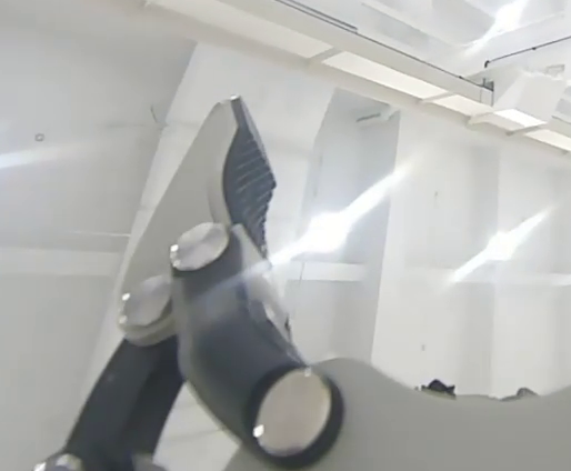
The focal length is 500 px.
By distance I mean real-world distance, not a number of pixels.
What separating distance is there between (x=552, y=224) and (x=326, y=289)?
129.66 inches

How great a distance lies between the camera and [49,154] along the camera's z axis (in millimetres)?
5553

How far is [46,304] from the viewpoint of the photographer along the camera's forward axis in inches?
234.87

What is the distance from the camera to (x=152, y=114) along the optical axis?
5.73 metres

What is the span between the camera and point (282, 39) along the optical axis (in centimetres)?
549.1

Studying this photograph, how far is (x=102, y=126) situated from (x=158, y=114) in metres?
0.45

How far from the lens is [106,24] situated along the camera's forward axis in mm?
5383

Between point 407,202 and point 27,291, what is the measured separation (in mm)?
3608

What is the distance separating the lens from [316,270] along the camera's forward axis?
259.38 inches

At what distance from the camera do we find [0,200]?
5.54m

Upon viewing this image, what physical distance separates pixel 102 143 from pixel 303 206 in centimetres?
217.1

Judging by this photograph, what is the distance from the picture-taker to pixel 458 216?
6.63 meters

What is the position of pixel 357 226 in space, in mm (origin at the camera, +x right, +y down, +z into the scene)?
(842, -77, 6561)

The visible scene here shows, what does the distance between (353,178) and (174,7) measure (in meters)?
2.85

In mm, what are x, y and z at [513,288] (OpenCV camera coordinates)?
(2895, 829, 6569)

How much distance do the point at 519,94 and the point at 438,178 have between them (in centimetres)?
157.2

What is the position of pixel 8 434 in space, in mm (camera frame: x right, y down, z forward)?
(-2082, 1463, 6164)

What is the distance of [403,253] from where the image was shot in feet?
21.09
